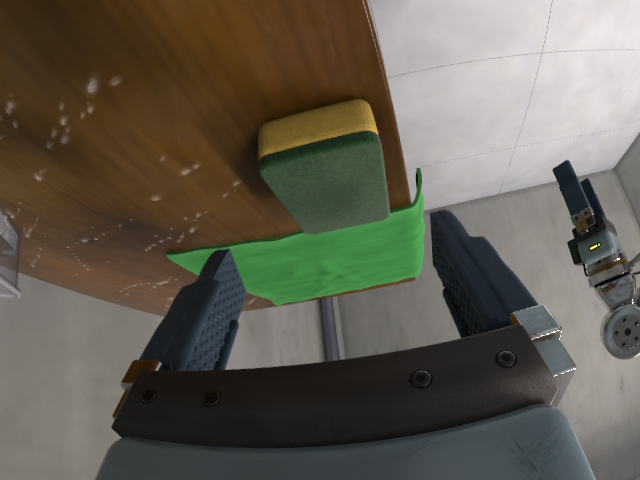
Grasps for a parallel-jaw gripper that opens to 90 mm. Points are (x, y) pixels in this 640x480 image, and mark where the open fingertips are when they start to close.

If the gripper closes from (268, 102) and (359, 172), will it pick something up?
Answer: No

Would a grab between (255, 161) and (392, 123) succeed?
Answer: Yes

